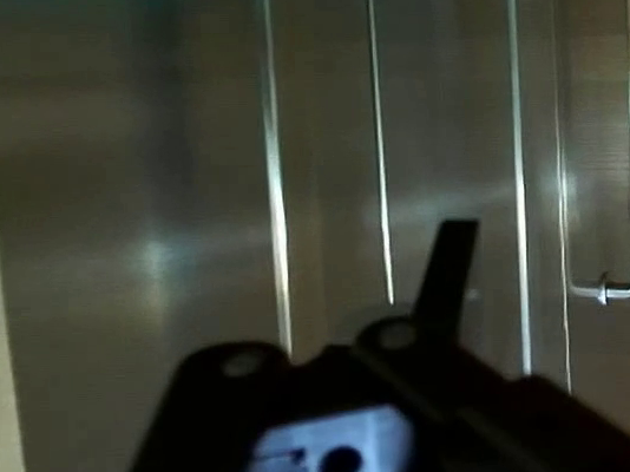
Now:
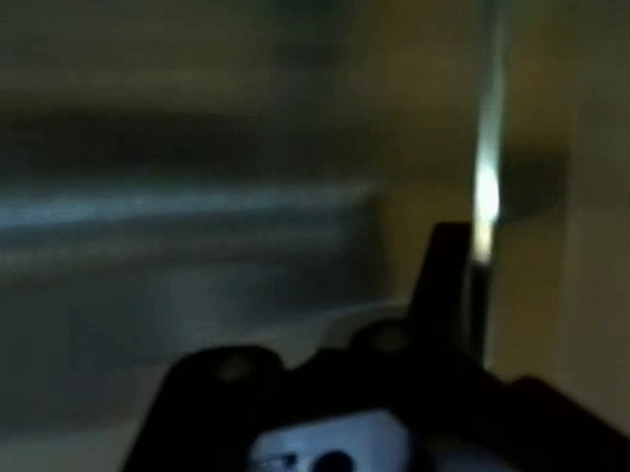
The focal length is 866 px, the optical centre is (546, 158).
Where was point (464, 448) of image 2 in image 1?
on the gripper
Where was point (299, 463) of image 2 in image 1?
on the gripper
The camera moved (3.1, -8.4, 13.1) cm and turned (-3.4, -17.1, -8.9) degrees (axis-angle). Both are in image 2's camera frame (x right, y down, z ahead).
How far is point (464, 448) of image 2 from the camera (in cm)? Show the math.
Same point in image 1: it moves with the camera, so can't triangulate
Depth by eye ≈ 9.2 cm
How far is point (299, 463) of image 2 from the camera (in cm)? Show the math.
Same point in image 1: it moves with the camera, so can't triangulate
Depth by eye ≈ 11.3 cm
